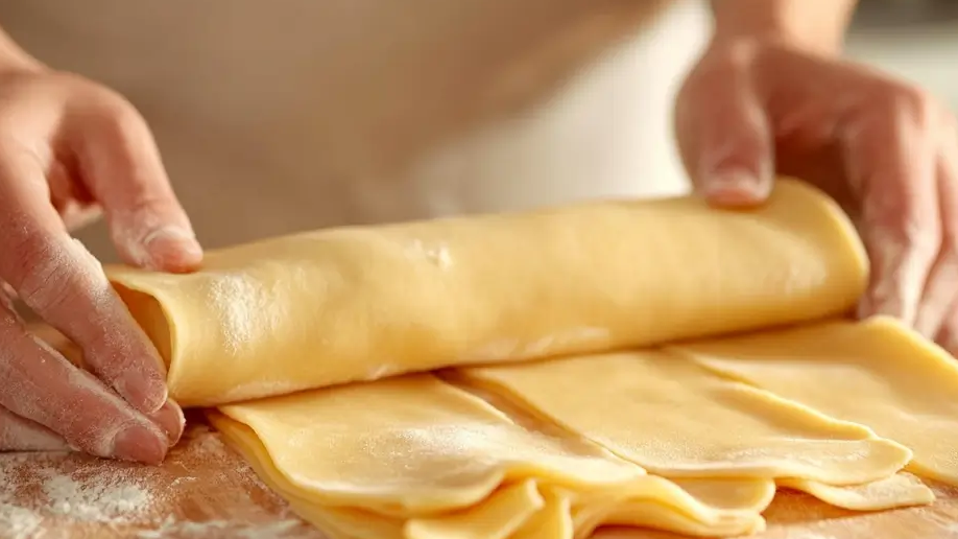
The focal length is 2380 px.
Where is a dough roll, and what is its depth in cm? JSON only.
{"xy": [488, 293], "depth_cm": 86.7}
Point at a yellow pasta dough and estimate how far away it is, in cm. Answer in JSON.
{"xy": [577, 378], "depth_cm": 86.1}
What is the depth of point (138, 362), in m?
0.807
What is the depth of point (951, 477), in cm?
77.4
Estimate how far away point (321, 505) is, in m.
0.750
